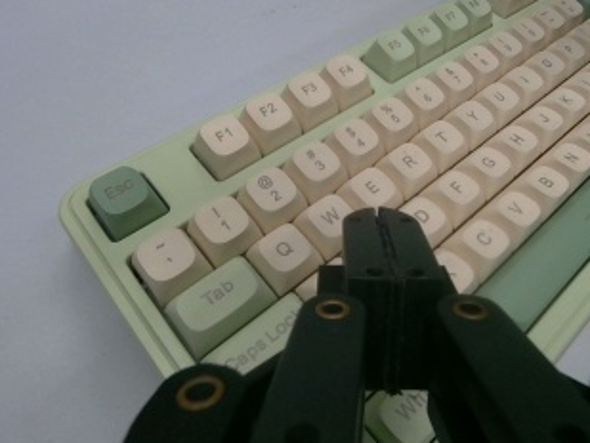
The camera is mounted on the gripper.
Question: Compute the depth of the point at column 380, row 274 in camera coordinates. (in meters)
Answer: Roughly 0.076 m.

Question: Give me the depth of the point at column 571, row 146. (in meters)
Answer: I'd say 0.152 m.

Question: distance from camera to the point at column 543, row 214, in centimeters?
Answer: The point at column 543, row 214 sits about 13.7 cm away.

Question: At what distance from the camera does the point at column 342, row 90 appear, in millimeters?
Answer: It's 161 mm away.

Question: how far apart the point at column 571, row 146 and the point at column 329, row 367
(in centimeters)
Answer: Estimated: 14.9 cm.

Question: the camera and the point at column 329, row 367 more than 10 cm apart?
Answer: No

